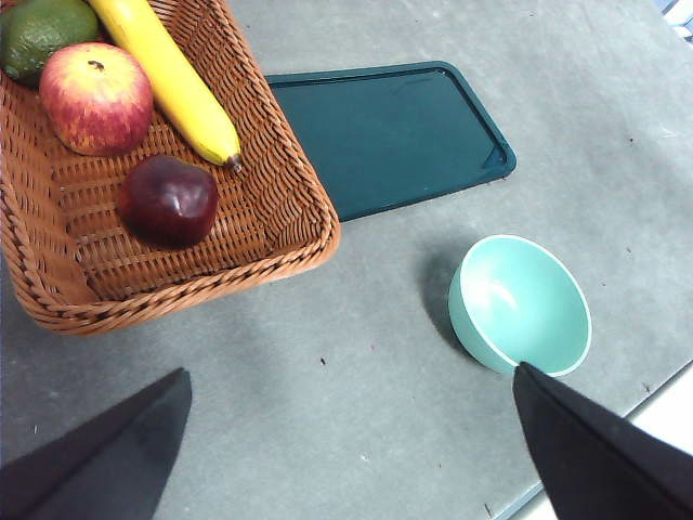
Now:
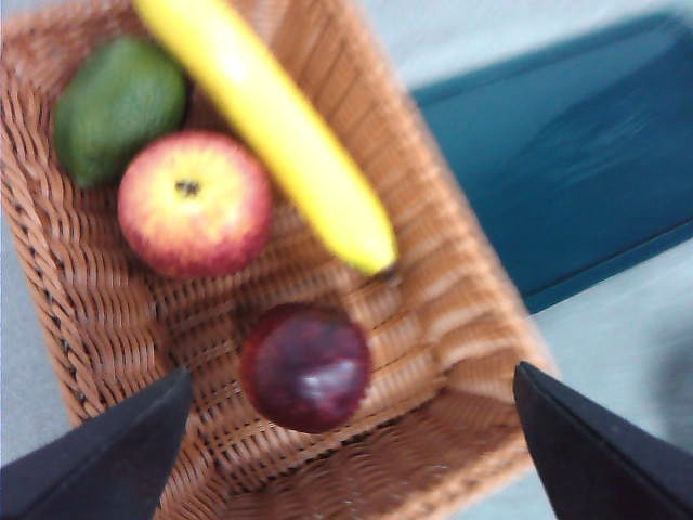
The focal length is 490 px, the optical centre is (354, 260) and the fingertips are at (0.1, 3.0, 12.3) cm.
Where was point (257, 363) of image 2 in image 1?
[133, 182]
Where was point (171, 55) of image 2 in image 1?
[91, 2]
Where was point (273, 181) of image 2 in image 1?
[155, 95]
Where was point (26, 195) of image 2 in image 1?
out of view
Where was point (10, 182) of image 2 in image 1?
out of view
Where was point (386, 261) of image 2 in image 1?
[232, 153]
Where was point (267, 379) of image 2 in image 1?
[141, 187]
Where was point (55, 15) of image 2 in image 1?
out of view
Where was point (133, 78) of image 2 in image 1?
[63, 8]
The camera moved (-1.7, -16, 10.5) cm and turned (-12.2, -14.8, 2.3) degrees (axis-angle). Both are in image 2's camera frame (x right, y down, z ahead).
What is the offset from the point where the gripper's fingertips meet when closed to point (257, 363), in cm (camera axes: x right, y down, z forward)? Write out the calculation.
In image 1: (133, 182)
Lens distortion: small
With the camera's turn undone = (133, 182) rotated by (12.2, 14.8, -2.3) degrees = (260, 87)
Disparity in y = 87 - 363 = -276 px
Pixels from centre = 87 - 260 = -173 px
Depth = (focal length * move down - pixels from centre * move ahead) / disparity = (490 * (-16) - (-173) * 10.5) / (-276) = (-7840 - (-1816.5)) / (-276) = -6023.5 / (-276) = 21.8 cm
Right of the camera = (x - centre x) * depth / focal length = (257 - 354) * 21.8 / 490 = -4.3 cm
Down from the camera = (y - centre y) * depth / focal length = (363 - 260) * 21.8 / 490 = 4.6 cm
Offset = (right, down, depth) - fingertips = (-4.3, 4.6, 21.8) - (0.1, 3.0, 12.3) = (-4.4, 1.6, 9.5) cm
Between the fingers? no
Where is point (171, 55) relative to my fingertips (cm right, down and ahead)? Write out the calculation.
In image 1: (91, 2)
Lens distortion: small
With the camera's turn undone = (91, 2) rotated by (12.2, 14.8, -2.3) degrees = (201, -103)
Disparity in y = -103 - 55 = -158 px
Pixels from centre = -103 - 260 = -363 px
Depth = (focal length * move down - pixels from centre * move ahead) / disparity = (490 * (-16) - (-363) * 10.5) / (-158) = (-7840 - (-3811.5)) / (-158) = -4028.5 / (-158) = 25.5 cm
Right of the camera = (x - centre x) * depth / focal length = (171 - 354) * 25.5 / 490 = -9.5 cm
Down from the camera = (y - centre y) * depth / focal length = (55 - 260) * 25.5 / 490 = -10.7 cm
Offset = (right, down, depth) - fingertips = (-9.5, -10.7, 25.5) - (0.1, 3.0, 12.3) = (-9.6, -13.7, 13.2) cm
Between the fingers? no
